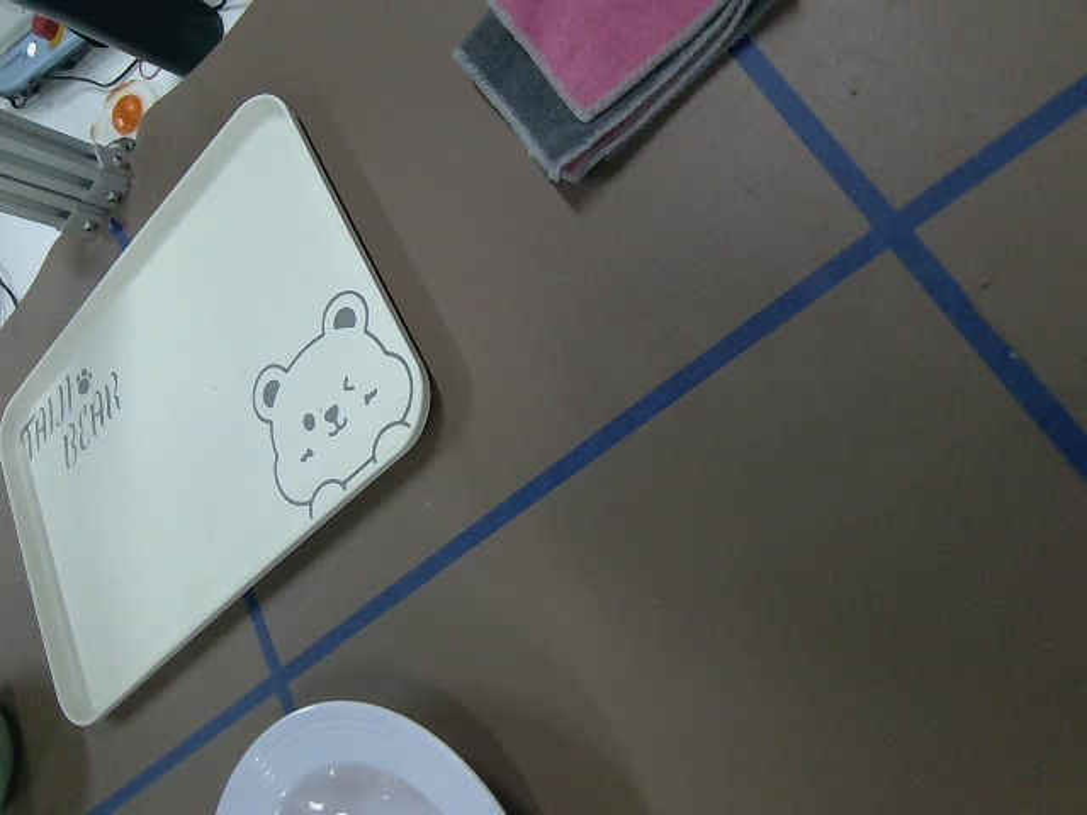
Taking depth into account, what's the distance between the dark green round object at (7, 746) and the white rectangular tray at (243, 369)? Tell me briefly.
Best guess: 13.8 in.
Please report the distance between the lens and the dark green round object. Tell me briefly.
Roughly 22.5 in.
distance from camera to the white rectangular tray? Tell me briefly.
Approximately 19.3 in.
